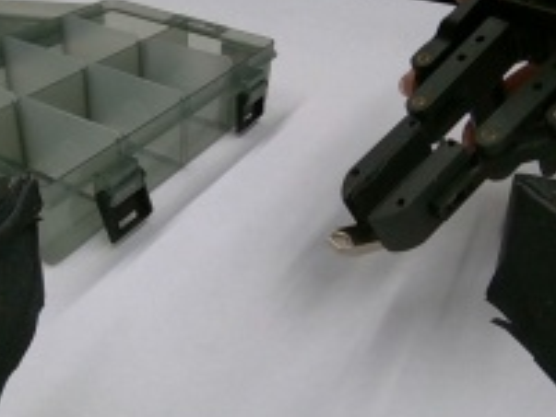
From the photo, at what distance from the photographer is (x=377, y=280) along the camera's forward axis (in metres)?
0.262

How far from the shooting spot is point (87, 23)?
0.358 metres

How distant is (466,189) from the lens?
205 mm

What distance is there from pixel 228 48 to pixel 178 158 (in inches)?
3.70

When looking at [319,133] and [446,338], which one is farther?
[319,133]

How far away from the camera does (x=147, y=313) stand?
23.1cm

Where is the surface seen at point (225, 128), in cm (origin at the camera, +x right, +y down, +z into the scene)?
(-3.1, -4.6, 34.6)

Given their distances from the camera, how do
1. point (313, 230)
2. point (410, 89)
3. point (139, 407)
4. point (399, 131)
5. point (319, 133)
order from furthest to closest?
point (319, 133), point (313, 230), point (410, 89), point (399, 131), point (139, 407)

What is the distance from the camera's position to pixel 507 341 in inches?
9.50

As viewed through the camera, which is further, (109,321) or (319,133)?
(319,133)

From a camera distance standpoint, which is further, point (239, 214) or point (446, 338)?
point (239, 214)

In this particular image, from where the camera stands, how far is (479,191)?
0.329 m

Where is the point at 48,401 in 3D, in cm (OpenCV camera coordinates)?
(-7.7, 6.5, 19.5)

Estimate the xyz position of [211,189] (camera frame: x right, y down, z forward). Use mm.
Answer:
(-34, -10, 304)

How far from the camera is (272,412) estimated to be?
202mm

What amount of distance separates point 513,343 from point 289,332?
0.286 ft

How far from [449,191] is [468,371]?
7.1cm

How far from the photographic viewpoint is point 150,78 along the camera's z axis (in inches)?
14.00

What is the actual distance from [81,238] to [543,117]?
0.607ft

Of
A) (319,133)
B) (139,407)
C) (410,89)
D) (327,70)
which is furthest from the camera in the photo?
(327,70)

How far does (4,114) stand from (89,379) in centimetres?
13.7

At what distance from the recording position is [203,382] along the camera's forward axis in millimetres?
208

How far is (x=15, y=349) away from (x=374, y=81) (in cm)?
38.3
